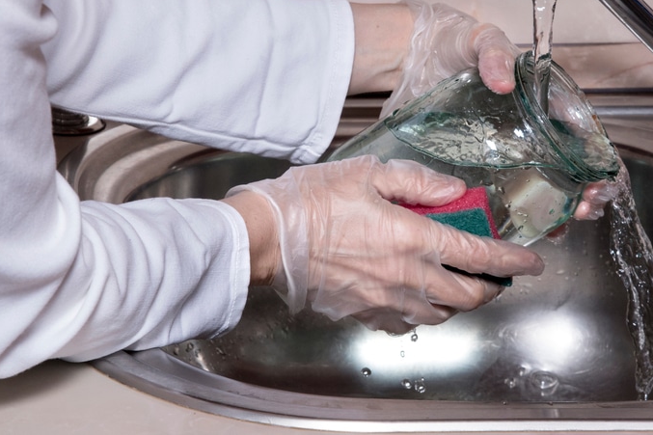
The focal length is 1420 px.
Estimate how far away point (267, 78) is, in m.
1.018
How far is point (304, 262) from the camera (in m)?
0.883
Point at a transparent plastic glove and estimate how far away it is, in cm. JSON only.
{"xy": [379, 243], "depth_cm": 88.4}
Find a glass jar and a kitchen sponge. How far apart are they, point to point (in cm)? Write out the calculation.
Glass jar: at (502, 145), depth ≈ 88.1 cm
Kitchen sponge: at (467, 221), depth ≈ 88.4 cm
Gap across the image ≈ 5.2 cm
Depth gap = 88.4 - 88.1 = 0.3 cm
Total distance = sqrt(gap across the image^2 + depth gap^2) = sqrt(5.2^2 + 0.3^2) = 5.2 cm
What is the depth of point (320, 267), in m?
0.889
